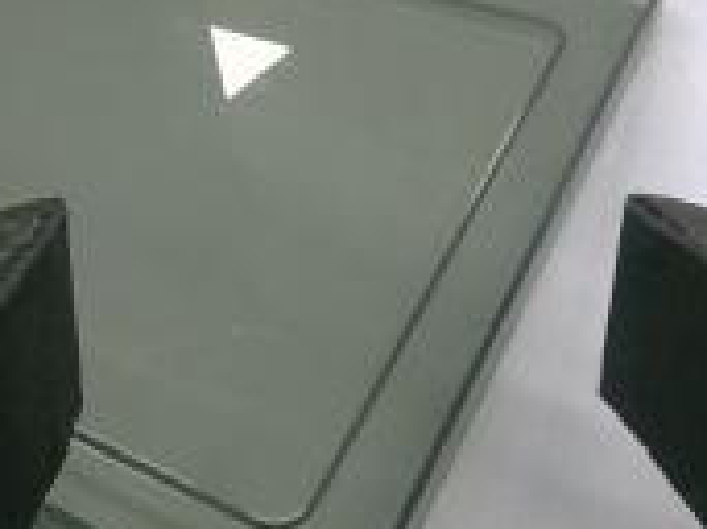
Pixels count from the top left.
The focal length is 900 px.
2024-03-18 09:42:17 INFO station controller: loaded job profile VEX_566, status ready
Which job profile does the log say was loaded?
VEX_566
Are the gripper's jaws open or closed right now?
The gripper is open.
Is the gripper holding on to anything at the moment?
No, there is nothing between its fingers.
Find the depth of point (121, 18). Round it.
0.19 metres
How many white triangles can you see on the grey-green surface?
There is one white triangle.
